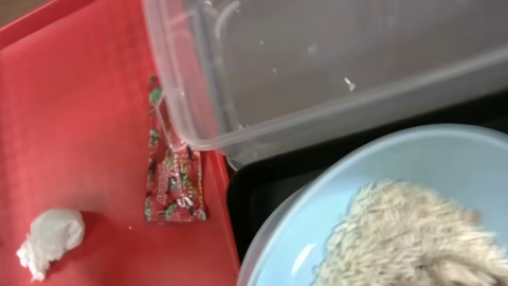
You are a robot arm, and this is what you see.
The white tissue is where the pale blue bowl at (x=470, y=162) needs to go. Does it have to move closer to the camera or farther from the camera?
[1] closer
[2] farther
2
Hey, can you tell me if the white tissue is wider than 2.1 centimeters?
[1] Yes
[2] No
1
To reach the pale blue bowl at (x=470, y=162), which way would the white tissue need to slide across the image, right or left?
[1] left
[2] right
2
